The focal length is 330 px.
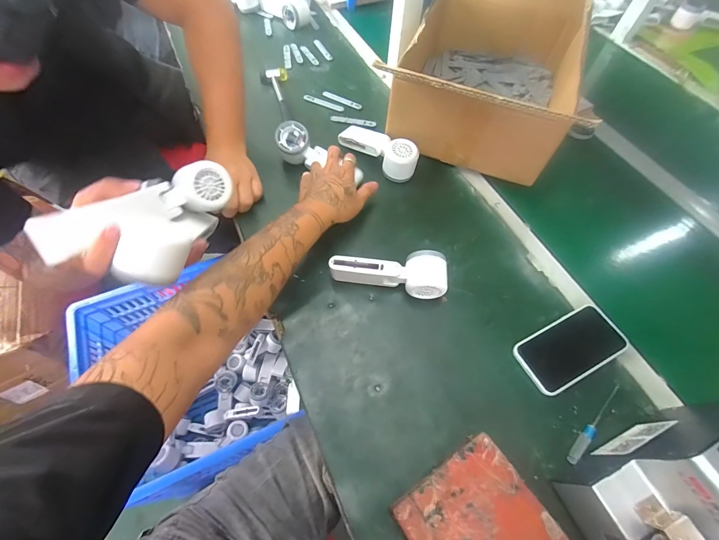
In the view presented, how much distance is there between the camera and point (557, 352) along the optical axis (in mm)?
450

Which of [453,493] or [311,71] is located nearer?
[453,493]

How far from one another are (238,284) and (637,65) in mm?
1194

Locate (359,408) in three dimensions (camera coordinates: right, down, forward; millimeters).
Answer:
(0, 173, 418)

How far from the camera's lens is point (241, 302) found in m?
0.34

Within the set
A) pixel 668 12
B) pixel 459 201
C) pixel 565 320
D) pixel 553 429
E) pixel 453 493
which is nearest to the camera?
pixel 453 493

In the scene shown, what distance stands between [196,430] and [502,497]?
0.95 m

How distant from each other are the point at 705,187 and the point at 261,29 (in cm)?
122.7

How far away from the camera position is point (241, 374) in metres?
1.09

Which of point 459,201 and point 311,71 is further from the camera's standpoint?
point 311,71

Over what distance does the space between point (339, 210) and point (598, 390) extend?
419 millimetres

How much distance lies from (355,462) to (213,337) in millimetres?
220

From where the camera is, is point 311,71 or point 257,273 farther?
point 311,71

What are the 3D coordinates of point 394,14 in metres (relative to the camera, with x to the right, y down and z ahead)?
(0.067, -0.486, 0.634)

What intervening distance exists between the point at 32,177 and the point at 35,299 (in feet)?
1.31

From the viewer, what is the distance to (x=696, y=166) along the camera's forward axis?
0.88 meters

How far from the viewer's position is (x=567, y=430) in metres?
0.41

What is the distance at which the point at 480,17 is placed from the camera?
2.293ft

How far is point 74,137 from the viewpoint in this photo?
0.62 m

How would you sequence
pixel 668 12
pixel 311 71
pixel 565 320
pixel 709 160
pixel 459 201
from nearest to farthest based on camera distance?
pixel 565 320
pixel 459 201
pixel 311 71
pixel 709 160
pixel 668 12

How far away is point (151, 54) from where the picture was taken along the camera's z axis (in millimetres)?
1165

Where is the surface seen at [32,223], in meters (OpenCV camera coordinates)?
(-0.278, -0.039, 0.283)

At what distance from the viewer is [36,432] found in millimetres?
184
